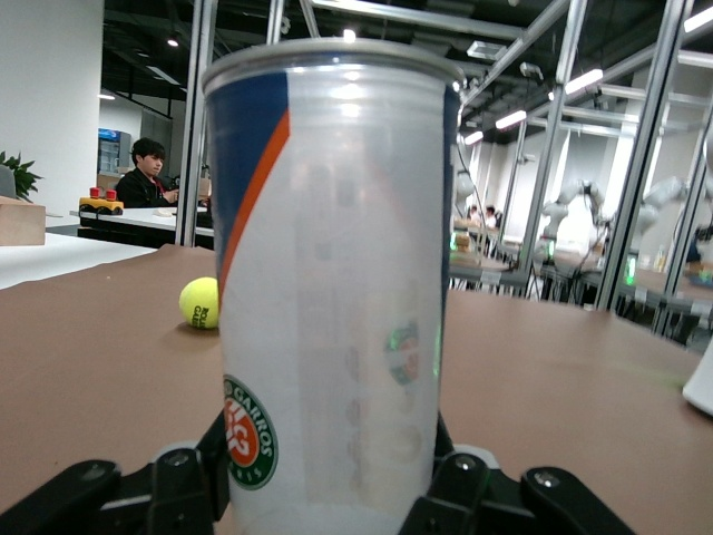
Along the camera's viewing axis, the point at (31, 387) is 37 centimetres out.
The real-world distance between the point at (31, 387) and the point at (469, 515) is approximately 42 centimetres.
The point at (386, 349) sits 10 centimetres from the camera.
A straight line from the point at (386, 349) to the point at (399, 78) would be 6 centimetres long.
